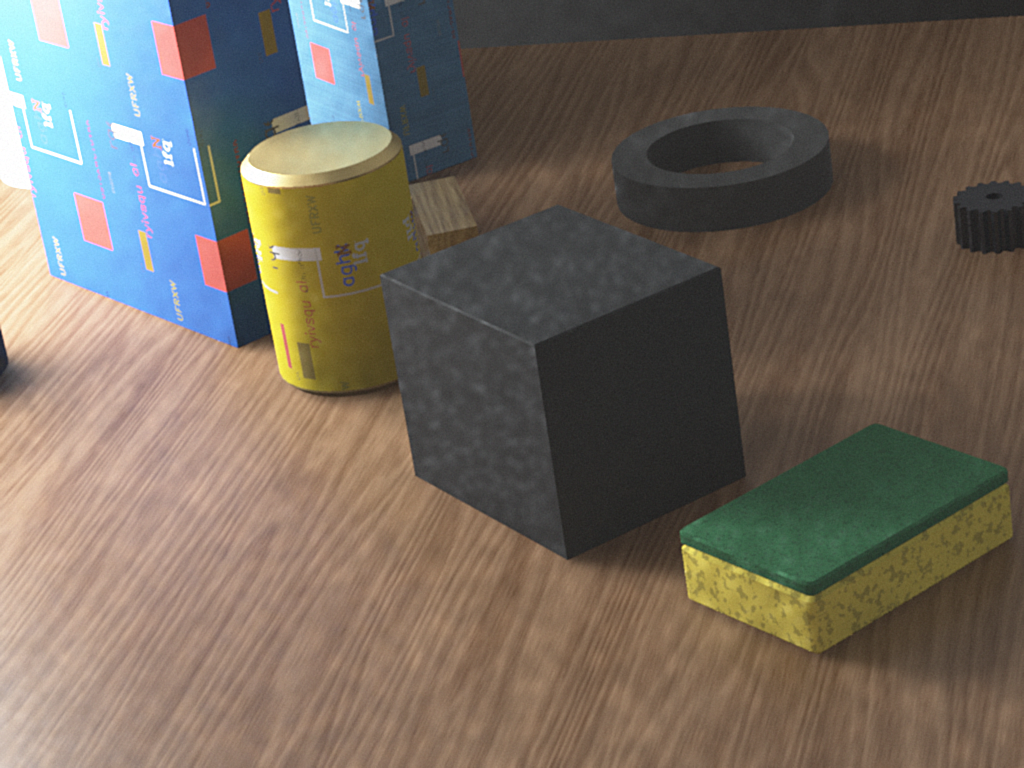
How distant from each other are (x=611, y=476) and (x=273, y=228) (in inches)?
9.02

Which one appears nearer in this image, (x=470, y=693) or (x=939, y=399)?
(x=470, y=693)

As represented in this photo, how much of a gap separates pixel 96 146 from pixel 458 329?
1.097ft

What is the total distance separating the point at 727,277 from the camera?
1371mm

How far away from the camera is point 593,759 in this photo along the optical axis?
100.4 cm

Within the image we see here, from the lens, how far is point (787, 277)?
1.360 metres

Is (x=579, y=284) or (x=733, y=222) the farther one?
(x=733, y=222)

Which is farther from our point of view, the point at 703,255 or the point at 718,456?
the point at 703,255

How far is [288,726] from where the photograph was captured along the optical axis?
105.3 cm

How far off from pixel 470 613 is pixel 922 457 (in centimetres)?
18.6

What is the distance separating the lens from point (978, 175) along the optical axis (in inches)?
56.76

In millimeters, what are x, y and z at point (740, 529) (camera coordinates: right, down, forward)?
(86, 55, 1076)

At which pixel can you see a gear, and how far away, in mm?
[990, 217], 1345 mm

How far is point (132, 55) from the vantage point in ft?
4.414

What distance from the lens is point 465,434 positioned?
1.171 meters

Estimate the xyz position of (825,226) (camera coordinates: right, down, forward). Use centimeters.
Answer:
(15.5, -7.8, 141.0)

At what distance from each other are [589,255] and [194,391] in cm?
25.4

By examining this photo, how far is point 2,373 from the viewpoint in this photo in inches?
54.38
